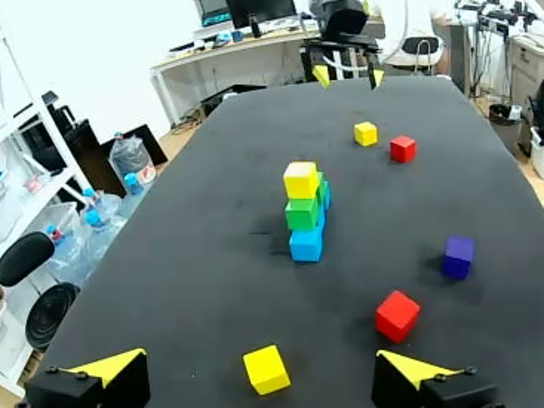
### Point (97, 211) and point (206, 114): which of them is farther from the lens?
point (206, 114)

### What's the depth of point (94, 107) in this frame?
2.19 metres

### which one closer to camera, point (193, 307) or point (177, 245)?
point (193, 307)

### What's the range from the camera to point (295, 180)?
0.34 metres

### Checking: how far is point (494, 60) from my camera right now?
2.00 metres

